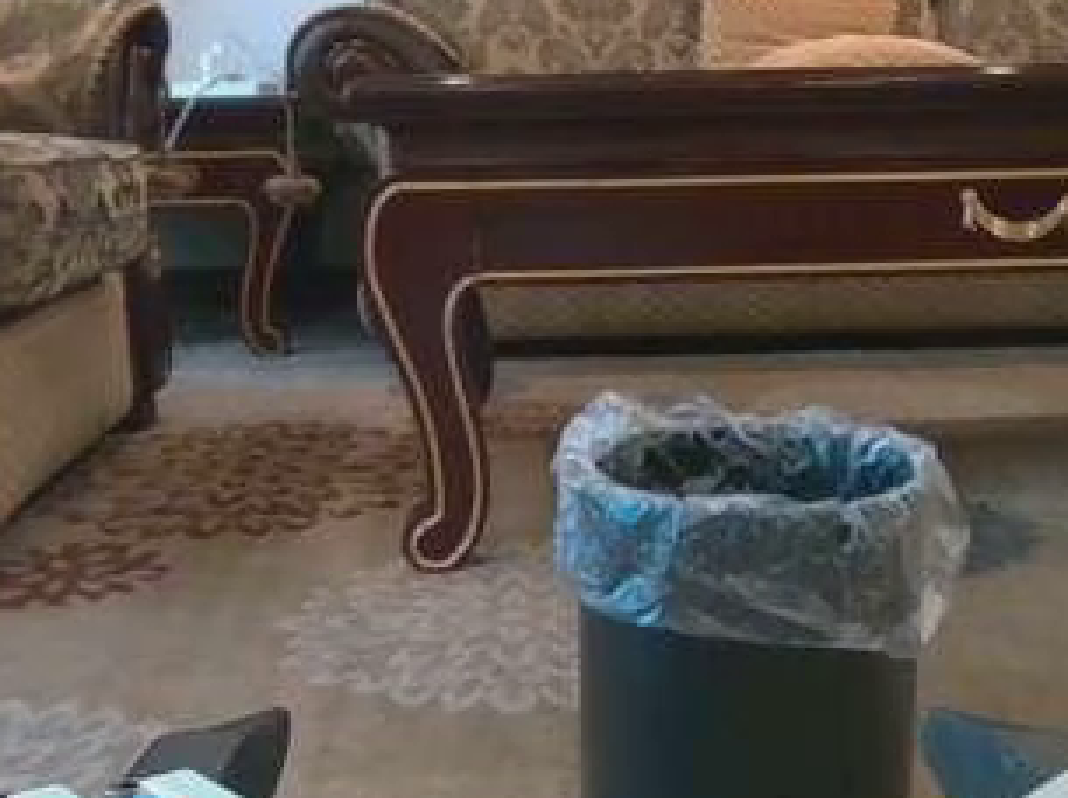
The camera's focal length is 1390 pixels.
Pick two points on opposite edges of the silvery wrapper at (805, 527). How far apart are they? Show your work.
Real size: about 26.2 cm
Endpoints: (557, 503), (965, 544)
Size in the image = sqrt((965 - 557)^2 + (544 - 503)^2) = 410 px
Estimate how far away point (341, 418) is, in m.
2.20
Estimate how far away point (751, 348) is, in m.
2.72
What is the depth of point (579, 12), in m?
3.11
